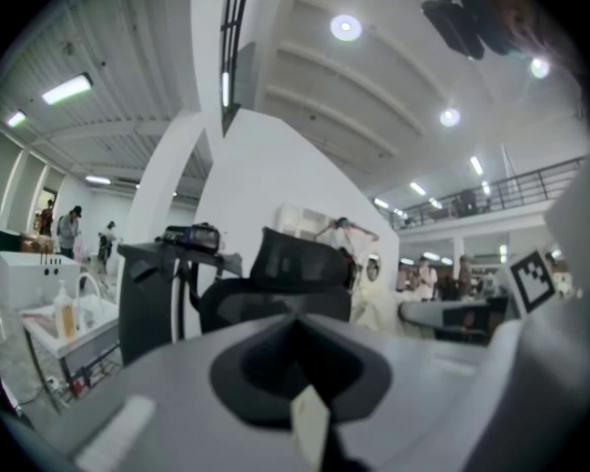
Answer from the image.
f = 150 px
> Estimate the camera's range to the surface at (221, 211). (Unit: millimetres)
1914 mm.
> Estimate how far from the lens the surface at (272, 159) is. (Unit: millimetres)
2279 mm.
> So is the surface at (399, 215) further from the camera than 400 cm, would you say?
Yep.
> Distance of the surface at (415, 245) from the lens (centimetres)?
479.8 cm.
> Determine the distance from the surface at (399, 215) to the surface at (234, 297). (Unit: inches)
268.1 in.
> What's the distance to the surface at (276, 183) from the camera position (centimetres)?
224.3 cm.
